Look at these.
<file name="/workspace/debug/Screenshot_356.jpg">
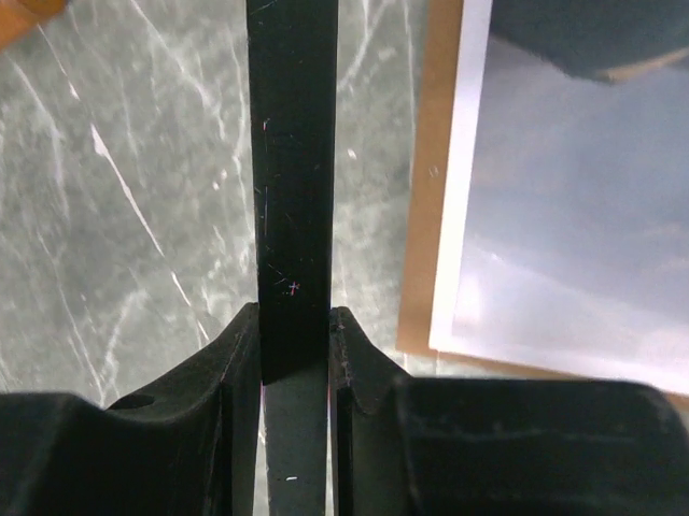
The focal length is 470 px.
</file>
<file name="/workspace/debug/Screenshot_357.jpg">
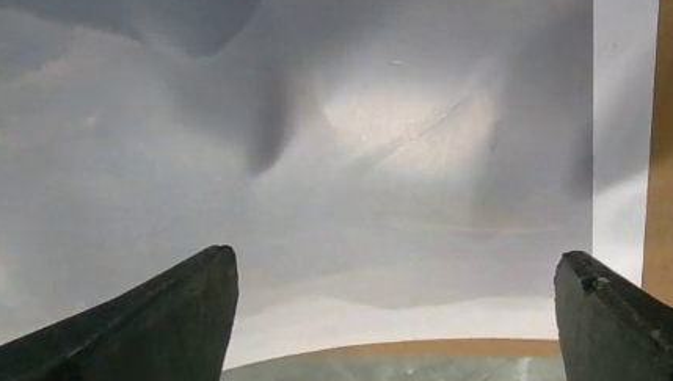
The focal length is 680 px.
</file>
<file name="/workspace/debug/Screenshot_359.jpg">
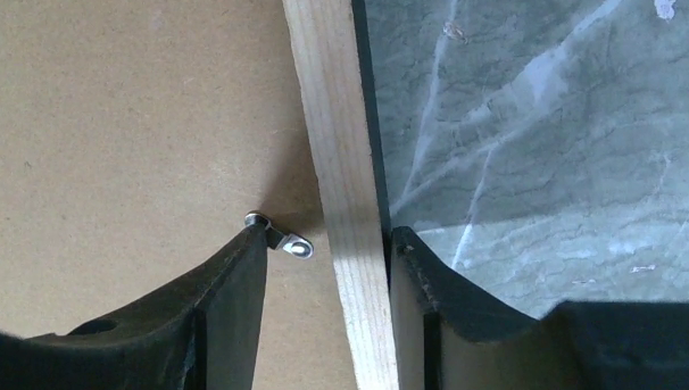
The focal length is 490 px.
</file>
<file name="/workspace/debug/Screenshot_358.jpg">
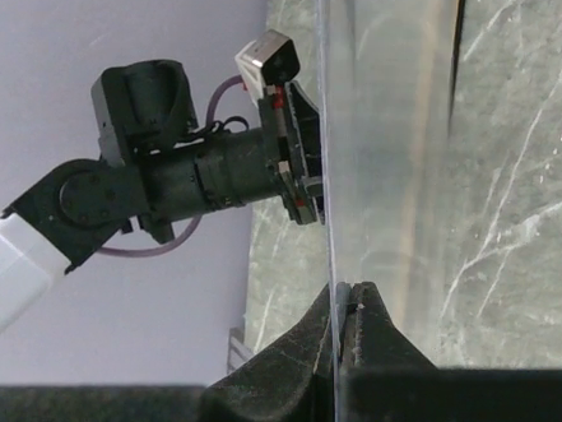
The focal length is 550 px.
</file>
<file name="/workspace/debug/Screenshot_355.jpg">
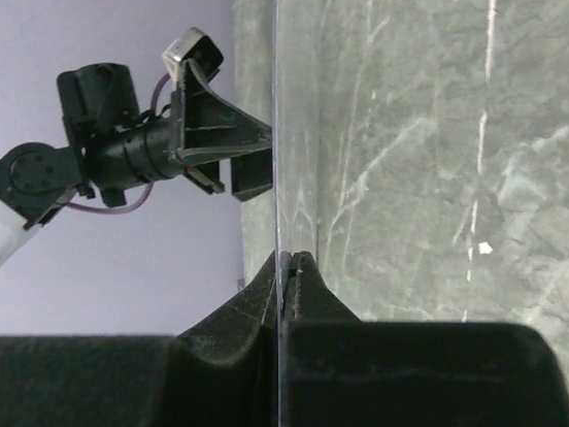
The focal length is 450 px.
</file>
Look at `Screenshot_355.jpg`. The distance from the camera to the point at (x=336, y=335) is 0.034 meters.
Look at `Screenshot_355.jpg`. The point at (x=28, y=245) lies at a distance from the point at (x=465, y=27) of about 0.632 meters.
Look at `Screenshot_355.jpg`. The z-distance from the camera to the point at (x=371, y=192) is 0.303 meters.
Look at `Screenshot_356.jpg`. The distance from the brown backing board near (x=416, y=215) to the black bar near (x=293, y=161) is 0.158 meters.
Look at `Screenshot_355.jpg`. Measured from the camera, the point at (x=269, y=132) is 0.370 meters away.
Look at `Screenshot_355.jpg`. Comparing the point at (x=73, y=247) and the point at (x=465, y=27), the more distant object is the point at (x=73, y=247).
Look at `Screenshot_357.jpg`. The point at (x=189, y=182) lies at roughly 0.189 meters from the camera.
